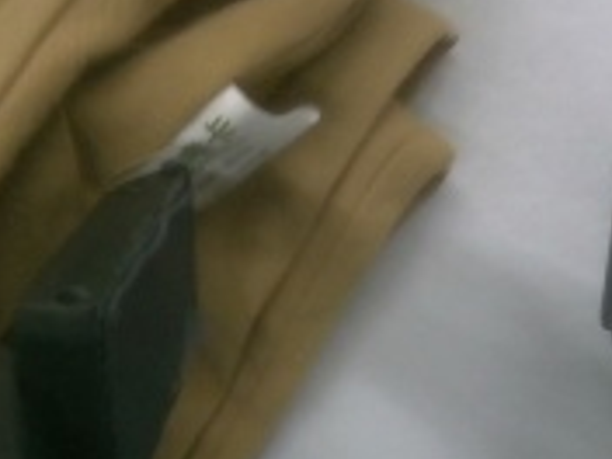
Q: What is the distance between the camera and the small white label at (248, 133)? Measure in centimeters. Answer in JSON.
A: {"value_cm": 9.8}
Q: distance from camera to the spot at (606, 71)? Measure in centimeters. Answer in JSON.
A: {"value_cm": 13.3}
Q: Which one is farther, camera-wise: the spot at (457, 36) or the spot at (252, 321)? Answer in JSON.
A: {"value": "spot at (457, 36)"}
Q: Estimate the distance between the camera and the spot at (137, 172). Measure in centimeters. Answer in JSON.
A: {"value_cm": 9.7}
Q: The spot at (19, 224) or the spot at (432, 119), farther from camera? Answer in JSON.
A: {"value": "spot at (432, 119)"}
